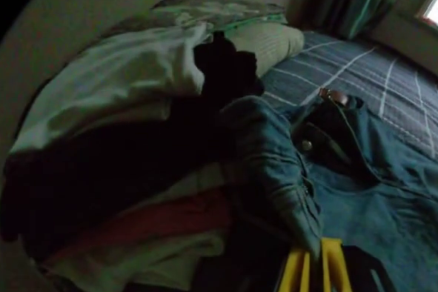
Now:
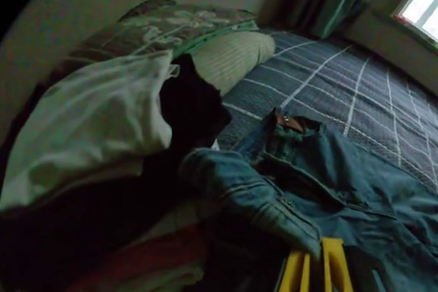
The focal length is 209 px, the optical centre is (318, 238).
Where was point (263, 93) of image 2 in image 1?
[294, 82]
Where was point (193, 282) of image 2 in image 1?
[212, 254]
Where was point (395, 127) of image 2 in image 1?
[426, 122]
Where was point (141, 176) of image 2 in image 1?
[167, 121]
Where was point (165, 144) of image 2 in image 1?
[197, 88]
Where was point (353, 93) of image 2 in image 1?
[383, 88]
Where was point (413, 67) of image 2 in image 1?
out of view
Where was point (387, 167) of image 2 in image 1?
[422, 157]
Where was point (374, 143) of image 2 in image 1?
[407, 134]
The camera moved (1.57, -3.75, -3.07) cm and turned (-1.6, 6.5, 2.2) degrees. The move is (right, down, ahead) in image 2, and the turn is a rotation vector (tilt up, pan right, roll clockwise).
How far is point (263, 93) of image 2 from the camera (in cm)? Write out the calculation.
Match in image 1: (294, 82)
Lens distortion: too large to triangulate
Estimated depth ≈ 49.2 cm
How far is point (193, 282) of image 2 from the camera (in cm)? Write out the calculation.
Match in image 1: (212, 254)
Lens distortion: too large to triangulate
Estimated depth ≈ 22.5 cm
